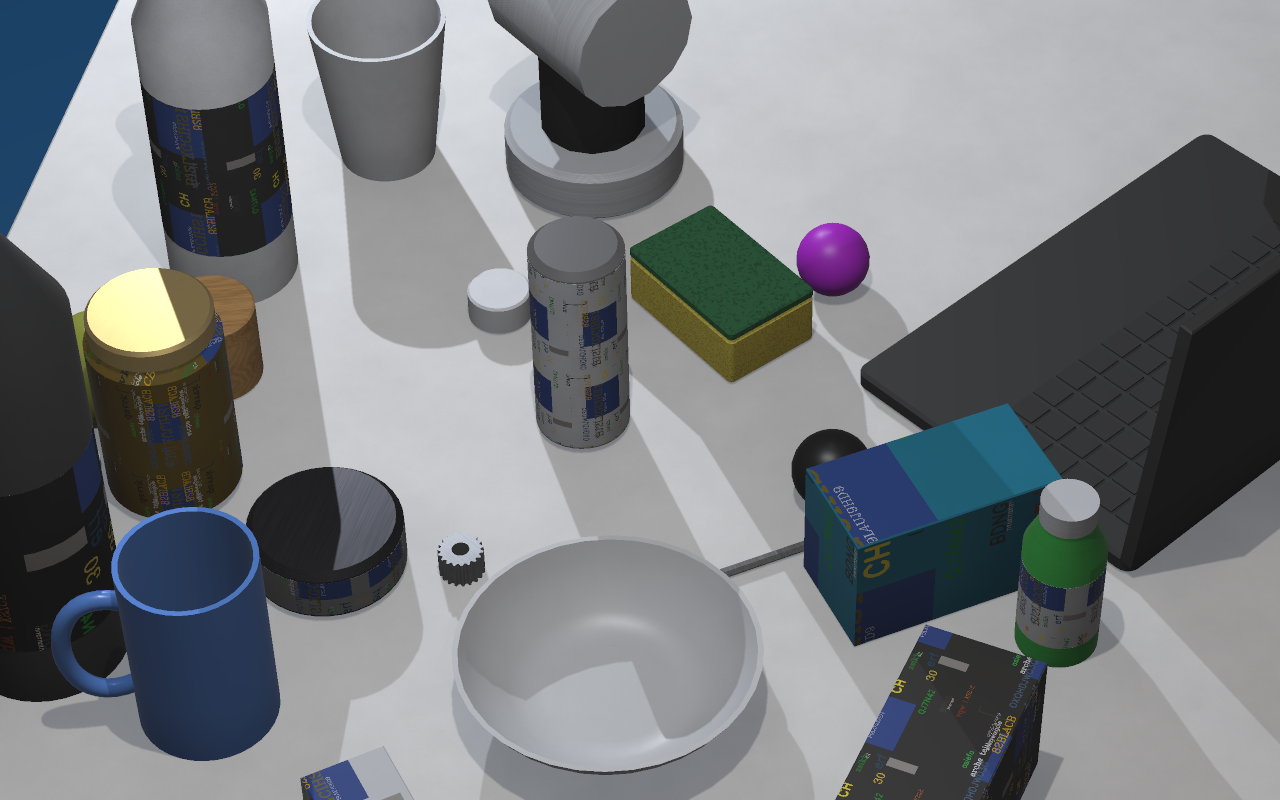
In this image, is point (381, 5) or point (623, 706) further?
point (381, 5)

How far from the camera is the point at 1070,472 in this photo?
1835 millimetres

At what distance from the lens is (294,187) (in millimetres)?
2036

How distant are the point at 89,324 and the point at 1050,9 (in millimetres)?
705

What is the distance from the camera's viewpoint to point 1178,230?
197.6 centimetres

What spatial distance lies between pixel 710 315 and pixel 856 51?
303mm

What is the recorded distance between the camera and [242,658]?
66.09 inches

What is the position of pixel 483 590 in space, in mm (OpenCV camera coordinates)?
(-82, 100, 1748)

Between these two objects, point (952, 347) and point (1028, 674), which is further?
point (952, 347)

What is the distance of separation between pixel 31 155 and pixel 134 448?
4.222 feet

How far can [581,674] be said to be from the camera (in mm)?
1750

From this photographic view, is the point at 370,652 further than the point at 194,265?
No

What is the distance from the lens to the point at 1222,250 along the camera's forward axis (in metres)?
1.96

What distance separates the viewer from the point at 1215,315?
65.26 inches

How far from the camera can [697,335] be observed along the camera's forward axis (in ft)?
6.27

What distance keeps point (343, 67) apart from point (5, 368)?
439 millimetres

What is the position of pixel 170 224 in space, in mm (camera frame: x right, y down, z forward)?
(-271, -101, 1934)
